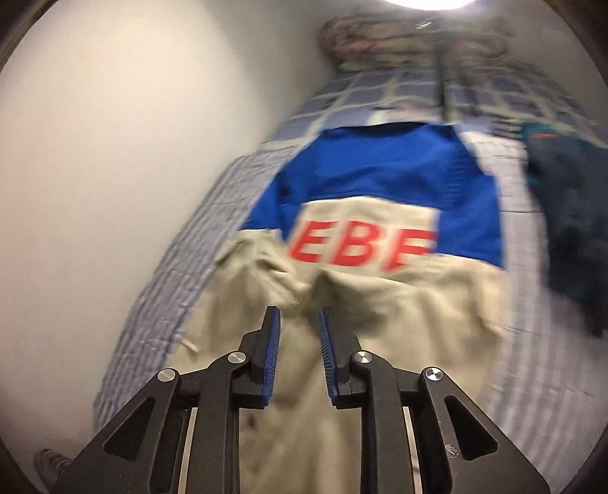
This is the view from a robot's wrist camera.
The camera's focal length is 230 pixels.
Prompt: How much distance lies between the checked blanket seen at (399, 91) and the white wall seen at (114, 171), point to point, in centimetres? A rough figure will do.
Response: 67

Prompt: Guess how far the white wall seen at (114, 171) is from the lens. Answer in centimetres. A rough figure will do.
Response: 31

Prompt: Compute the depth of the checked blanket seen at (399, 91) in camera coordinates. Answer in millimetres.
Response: 458

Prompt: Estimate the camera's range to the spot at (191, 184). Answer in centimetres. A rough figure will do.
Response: 45

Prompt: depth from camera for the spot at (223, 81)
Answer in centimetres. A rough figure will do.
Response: 44

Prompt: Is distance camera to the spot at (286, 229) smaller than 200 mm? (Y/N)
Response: N

